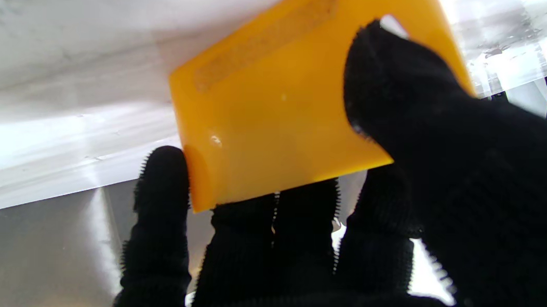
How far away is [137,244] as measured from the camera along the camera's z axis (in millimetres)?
92

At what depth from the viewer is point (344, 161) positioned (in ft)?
0.27

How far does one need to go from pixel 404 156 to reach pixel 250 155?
50mm

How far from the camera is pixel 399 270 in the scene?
0.283 feet

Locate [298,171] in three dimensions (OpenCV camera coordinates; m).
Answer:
(0.008, 0.006, 0.088)

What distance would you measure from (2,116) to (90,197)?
1.031 feet

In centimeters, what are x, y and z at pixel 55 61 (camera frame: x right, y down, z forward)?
(-6.9, -2.9, 9.1)

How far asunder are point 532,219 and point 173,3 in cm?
9.4

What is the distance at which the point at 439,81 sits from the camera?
6.0 cm

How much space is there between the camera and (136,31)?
3.44 inches

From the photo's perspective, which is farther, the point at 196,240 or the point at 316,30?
the point at 196,240

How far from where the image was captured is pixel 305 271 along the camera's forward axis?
91 mm

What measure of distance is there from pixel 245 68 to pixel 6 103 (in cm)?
9.2

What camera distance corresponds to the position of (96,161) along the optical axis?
0.24m

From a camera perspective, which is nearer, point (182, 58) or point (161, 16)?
point (161, 16)

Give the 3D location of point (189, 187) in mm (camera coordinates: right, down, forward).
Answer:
(-31, 13, 106)

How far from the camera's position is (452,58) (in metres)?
0.07

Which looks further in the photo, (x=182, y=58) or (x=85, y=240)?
(x=85, y=240)

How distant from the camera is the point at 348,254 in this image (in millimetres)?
93

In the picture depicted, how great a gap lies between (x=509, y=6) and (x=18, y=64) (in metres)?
0.22

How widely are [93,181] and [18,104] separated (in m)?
0.25

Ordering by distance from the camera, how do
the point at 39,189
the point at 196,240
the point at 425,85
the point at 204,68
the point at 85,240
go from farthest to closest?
1. the point at 196,240
2. the point at 85,240
3. the point at 39,189
4. the point at 204,68
5. the point at 425,85

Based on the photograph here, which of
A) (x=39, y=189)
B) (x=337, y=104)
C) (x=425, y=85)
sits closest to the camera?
(x=425, y=85)
